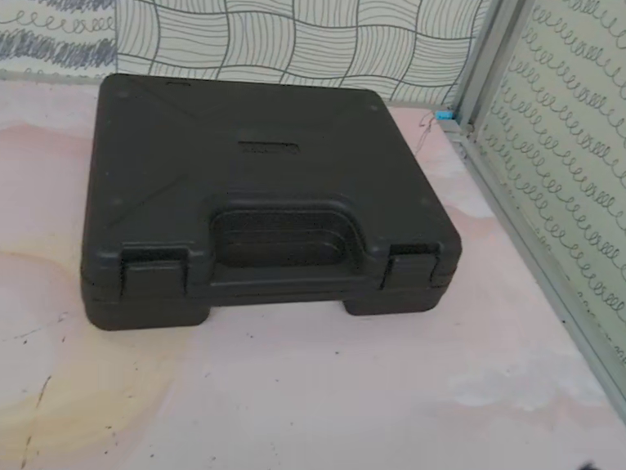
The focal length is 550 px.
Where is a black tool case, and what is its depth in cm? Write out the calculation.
Pixel: (260, 191)
Endpoints: (88, 200), (448, 216)
Size in pixels = √((448 − 88)² + (216 − 200)²) = 360 px
Actual size ≈ 22.7 cm
Distance = focal length × actual size ÷ size in pixels = 550 × 22.7 ÷ 360 = 34.7 cm
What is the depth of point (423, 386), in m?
0.344
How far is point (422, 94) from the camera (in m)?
0.647
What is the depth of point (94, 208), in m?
0.311
